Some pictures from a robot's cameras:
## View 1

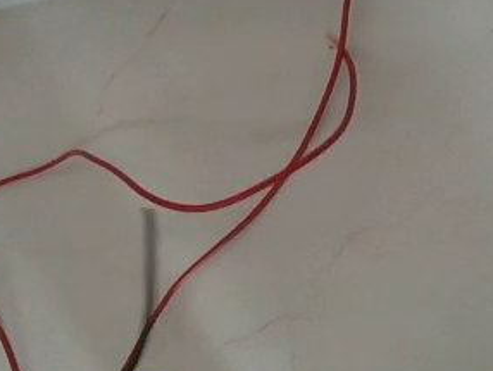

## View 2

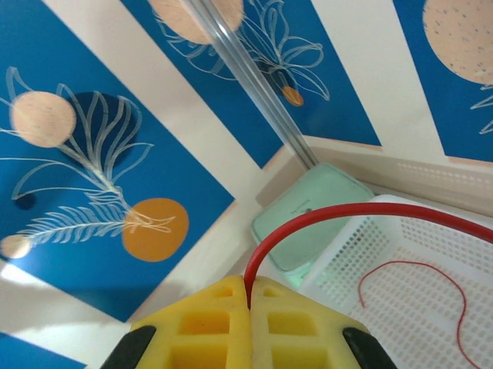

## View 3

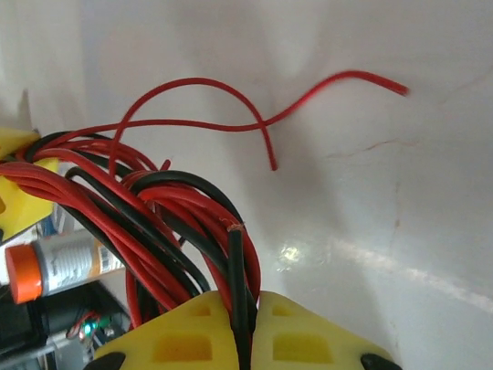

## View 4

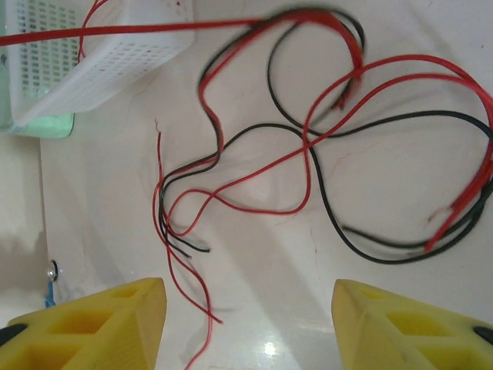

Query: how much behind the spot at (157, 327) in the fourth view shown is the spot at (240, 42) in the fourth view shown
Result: 21.0 cm, approximately.
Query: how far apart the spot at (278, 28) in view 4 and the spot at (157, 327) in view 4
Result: They're about 26.2 cm apart.
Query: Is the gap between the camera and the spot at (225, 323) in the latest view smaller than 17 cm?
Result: nope
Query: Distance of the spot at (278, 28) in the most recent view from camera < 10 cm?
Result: nope
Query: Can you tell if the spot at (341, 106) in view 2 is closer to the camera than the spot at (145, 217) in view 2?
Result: yep
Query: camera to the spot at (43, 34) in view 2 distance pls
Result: The spot at (43, 34) in view 2 sits about 53.3 cm away.
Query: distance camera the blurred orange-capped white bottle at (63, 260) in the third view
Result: About 32.2 cm from the camera.
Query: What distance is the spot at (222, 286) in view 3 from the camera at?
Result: Looks like 8.5 cm.
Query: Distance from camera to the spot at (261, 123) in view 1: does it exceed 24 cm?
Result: yep
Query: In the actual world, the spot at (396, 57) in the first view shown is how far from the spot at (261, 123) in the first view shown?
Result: 7.6 cm or so.
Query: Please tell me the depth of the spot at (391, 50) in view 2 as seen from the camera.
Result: I'd say 42.6 cm.
